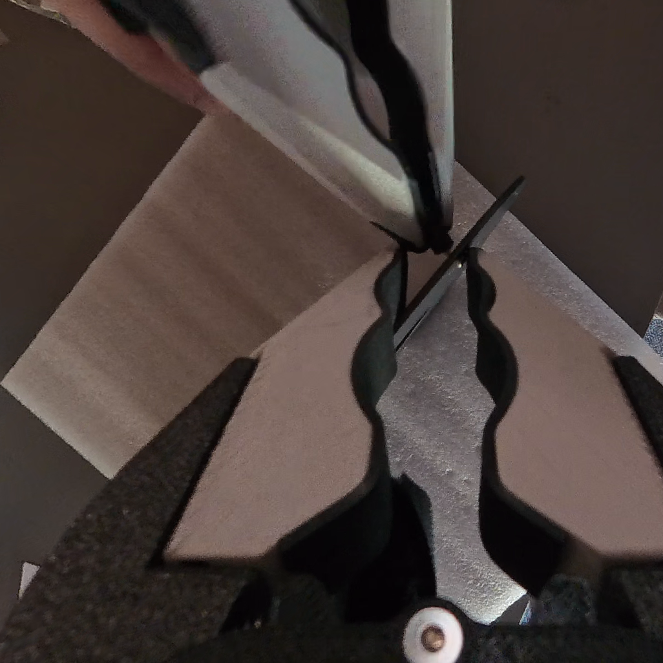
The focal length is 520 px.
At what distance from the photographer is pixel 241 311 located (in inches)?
12.22

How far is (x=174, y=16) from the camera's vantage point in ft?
0.320

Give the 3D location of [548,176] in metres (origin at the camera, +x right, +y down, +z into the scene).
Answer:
(0.114, -0.081, 0.245)

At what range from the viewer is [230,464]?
0.263 ft

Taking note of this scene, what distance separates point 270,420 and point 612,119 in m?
0.240

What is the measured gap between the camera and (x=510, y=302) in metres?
0.103

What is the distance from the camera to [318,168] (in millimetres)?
120

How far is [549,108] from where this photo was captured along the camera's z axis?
0.238 m

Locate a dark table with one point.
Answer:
[21, 220]

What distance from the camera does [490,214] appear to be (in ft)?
0.466

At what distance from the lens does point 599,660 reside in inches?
1.87

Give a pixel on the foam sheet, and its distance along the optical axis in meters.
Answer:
[122,287], 0.329 meters

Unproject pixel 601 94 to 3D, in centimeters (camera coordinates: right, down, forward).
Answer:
(13.5, -11.9, 22.9)
